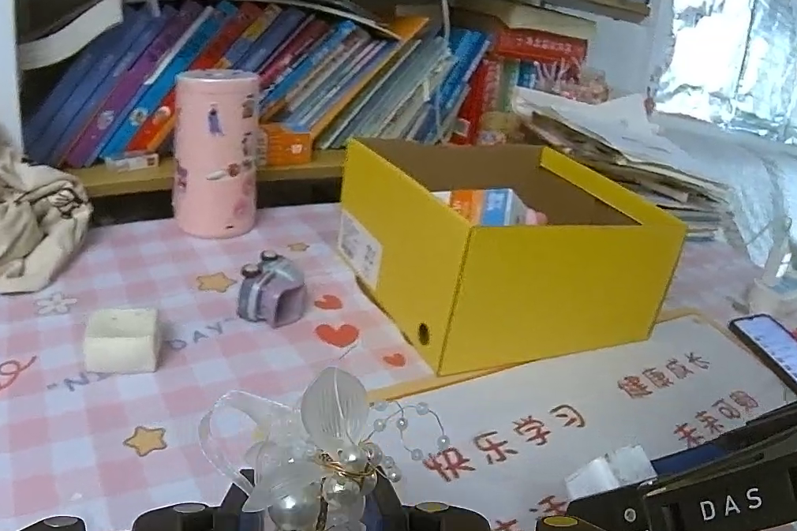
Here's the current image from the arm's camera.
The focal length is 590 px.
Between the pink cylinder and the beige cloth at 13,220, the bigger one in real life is the beige cloth.
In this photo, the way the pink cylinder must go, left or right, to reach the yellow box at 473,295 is right.
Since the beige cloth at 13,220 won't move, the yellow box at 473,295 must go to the left in the image to meet it.
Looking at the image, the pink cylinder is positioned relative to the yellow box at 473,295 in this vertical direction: up.
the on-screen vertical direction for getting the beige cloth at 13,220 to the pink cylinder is up
